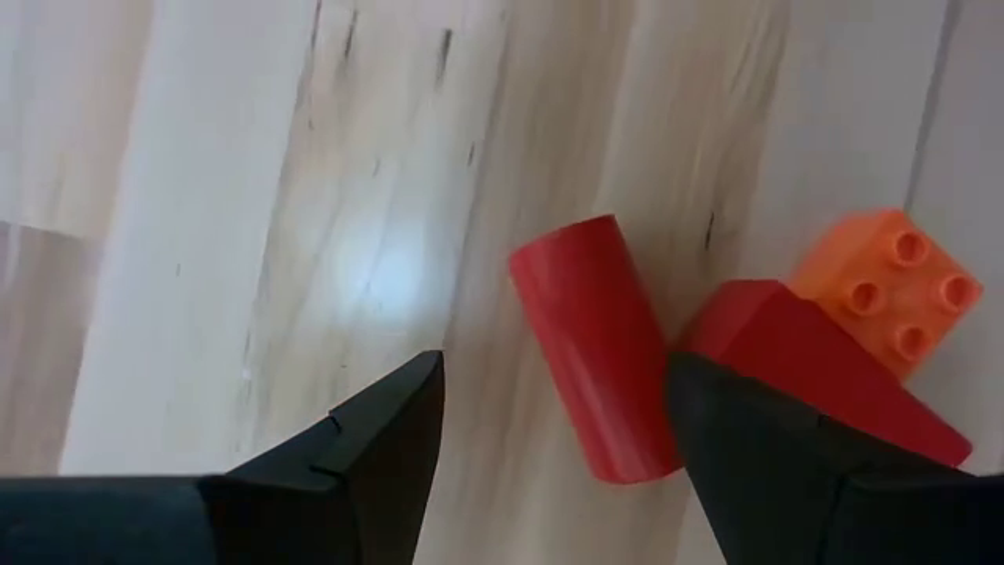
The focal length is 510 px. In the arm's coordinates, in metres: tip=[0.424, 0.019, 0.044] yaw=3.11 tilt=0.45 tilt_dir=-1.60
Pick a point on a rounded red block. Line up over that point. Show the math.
Rounded red block: pixel (596, 369)
Spot straight below the gripper: (547, 371)
Error right in the picture ≈ 0.011 m
Error up in the picture ≈ 0.001 m
Picture right, in the arm's axes = (cos(yaw), sin(yaw)) = (cos(3.11), sin(3.11)) = (-1.000, 0.032)
Picture up, in the arm's axes = (-sin(yaw), cos(yaw)) = (-0.032, -1.000)
Move = error right × picture right + error up × picture up = 0.011 × (-1.000, 0.032) + 0.001 × (-0.032, -1.000) = (-0.011, -0.001) m
Target = tip + move = (0.424, 0.019) + (-0.011, -0.001) = (0.413, 0.018) m
Distance to move = √((-0.011)² + (-0.001)²) = 0.011 m
Already lined up (within 0.02 m)? 0.011 < 0.02, so yes
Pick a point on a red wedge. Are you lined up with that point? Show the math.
Red wedge: pixel (816, 385)
Spot straight below the gripper: (547, 371)
Error right in the picture ≈ 0.061 m
Error up in the picture ≈ -0.002 m
Picture right, in the arm's axes = (cos(yaw), sin(yaw)) = (cos(3.11), sin(3.11)) = (-1.000, 0.032)
Picture up, in the arm's axes = (-sin(yaw), cos(yaw)) = (-0.032, -1.000)
Move = error right × picture right + error up × picture up = 0.061 × (-1.000, 0.032) + (-0.002) × (-0.032, -1.000) = (-0.061, 0.004) m
Target = tip + move = (0.424, 0.019) + (-0.061, 0.004) = (0.363, 0.023) m
Distance to move = √((-0.061)² + 0.004²) = 0.061 m
Lined up (within 0.02 m)? 0.061 ≥ 0.02, so no
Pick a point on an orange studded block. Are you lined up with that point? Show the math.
Orange studded block: pixel (887, 291)
Spot straight below the gripper: (547, 371)
Error right in the picture ≈ 0.084 m
Error up in the picture ≈ 0.021 m
Picture right, in the arm's axes = (cos(yaw), sin(yaw)) = (cos(3.11), sin(3.11)) = (-1.000, 0.032)
Picture up, in the arm's axes = (-sin(yaw), cos(yaw)) = (-0.032, -1.000)
Move = error right × picture right + error up × picture up = 0.084 × (-1.000, 0.032) + 0.021 × (-0.032, -1.000) = (-0.085, -0.018) m
Target = tip + move = (0.424, 0.019) + (-0.085, -0.018) = (0.339, 0.001) m
Distance to move = √((-0.085)² + (-0.018)²) = 0.087 m
Lined up (within 0.02 m)? 0.087 ≥ 0.02, so no
